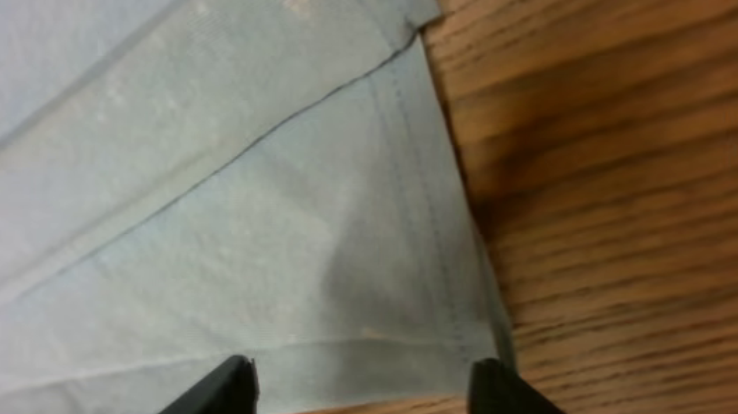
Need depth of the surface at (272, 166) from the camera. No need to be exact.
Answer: 133 millimetres.
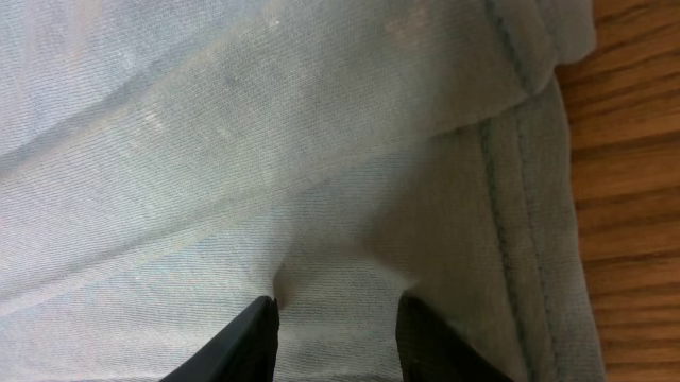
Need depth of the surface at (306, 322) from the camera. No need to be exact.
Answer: 106 millimetres.
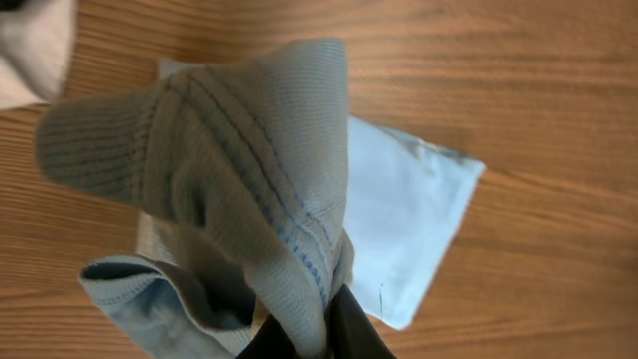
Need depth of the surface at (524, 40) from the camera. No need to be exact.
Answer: 275 millimetres.
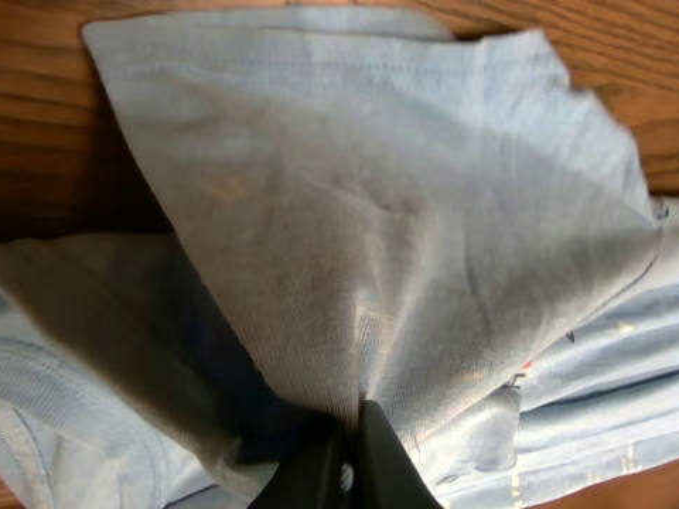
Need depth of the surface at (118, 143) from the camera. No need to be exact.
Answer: 141 millimetres.
